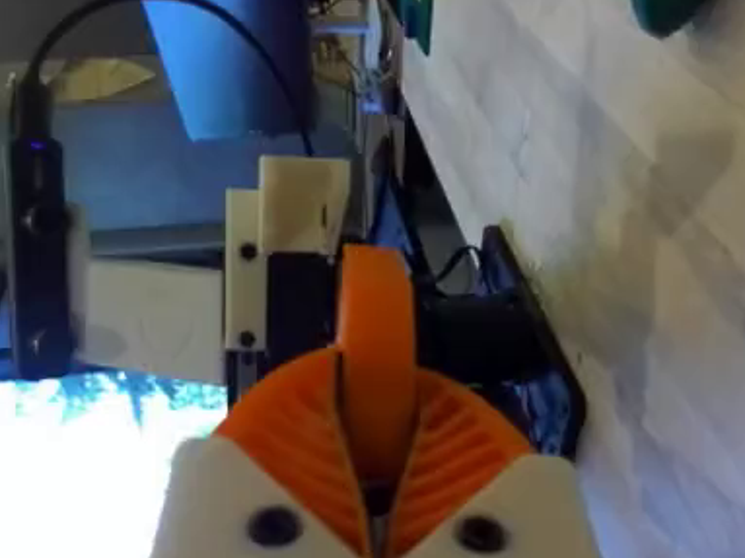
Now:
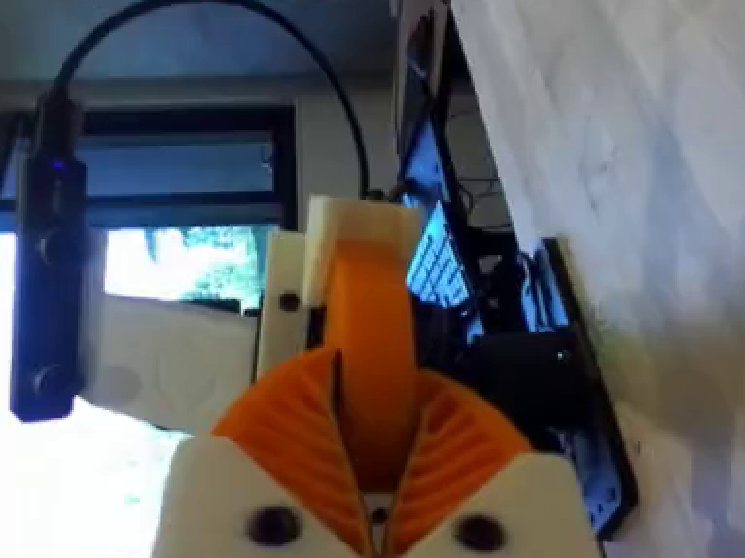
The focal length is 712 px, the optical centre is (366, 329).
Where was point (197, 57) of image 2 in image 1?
[178, 207]
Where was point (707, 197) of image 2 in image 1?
[599, 106]
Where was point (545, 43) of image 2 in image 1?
[473, 71]
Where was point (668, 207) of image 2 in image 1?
[575, 135]
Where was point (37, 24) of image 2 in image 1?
hidden
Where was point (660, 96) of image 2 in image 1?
[558, 53]
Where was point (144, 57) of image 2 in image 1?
[129, 209]
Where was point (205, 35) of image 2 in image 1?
[185, 187]
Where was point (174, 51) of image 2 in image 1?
[156, 202]
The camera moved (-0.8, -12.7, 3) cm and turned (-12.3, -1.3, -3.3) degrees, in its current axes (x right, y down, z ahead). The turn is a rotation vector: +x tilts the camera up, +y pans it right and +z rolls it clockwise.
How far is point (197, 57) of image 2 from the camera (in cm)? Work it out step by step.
In image 1: (178, 207)
Lens distortion: small
Corrected for the turn = (178, 207) rotated by (12.3, 1.3, 3.3) degrees = (196, 31)
Disparity in y = 31 - 57 = -26 px
Pixels from centre = 31 - 329 = -298 px
Depth = (focal length * move down - pixels from centre * move ahead) / disparity = (712 * (-12.7) - (-298) * 3) / (-26) = (-9042.4 - (-894)) / (-26) = -8148.4 / (-26) = 313.4 cm
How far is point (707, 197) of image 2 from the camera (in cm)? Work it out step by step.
In image 1: (599, 106)
Lens distortion: small
Corrected for the turn = (599, 106) rotated by (12.3, 1.3, 3.3) degrees = (659, -63)
Disparity in y = -63 - 197 = -260 px
Pixels from centre = -63 - 329 = -392 px
Depth = (focal length * move down - pixels from centre * move ahead) / disparity = (712 * (-12.7) - (-392) * 3) / (-260) = (-9042.4 - (-1176)) / (-260) = -7866.4 / (-260) = 30.3 cm
